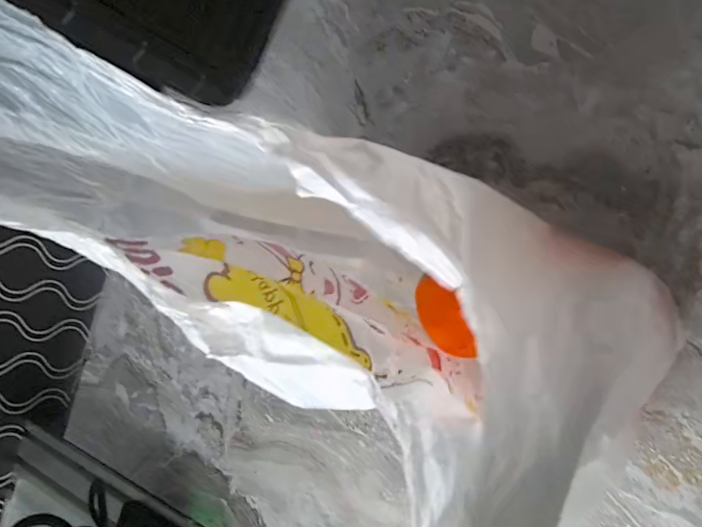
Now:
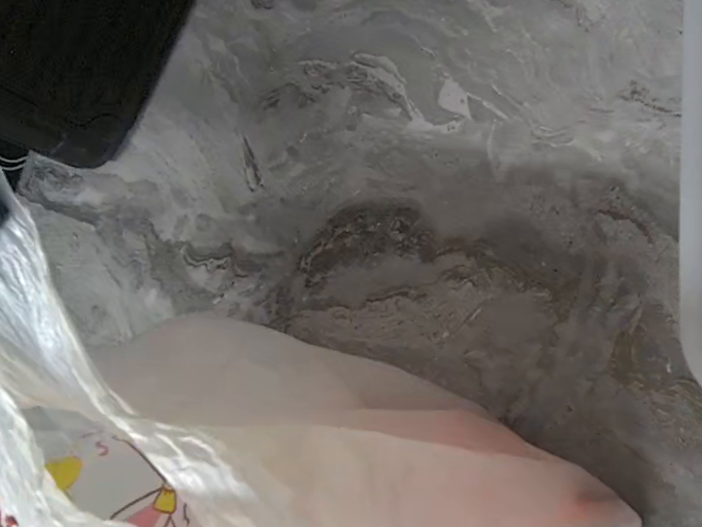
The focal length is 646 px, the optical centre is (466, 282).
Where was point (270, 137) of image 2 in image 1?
[378, 77]
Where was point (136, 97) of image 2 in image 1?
[259, 42]
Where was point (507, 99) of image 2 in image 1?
[593, 41]
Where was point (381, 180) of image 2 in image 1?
[478, 115]
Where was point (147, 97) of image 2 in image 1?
[268, 42]
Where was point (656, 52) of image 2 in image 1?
out of view
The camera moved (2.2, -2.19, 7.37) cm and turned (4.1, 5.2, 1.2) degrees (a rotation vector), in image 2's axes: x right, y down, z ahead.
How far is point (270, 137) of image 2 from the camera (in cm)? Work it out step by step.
Same point in image 1: (378, 77)
Lens distortion: small, but non-square pixels can throw off triangulation
Depth by eye ≈ 54.5 cm
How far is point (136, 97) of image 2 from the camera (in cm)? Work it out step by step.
Same point in image 1: (259, 42)
Lens distortion: small, but non-square pixels can throw off triangulation
Depth by eye ≈ 59.5 cm
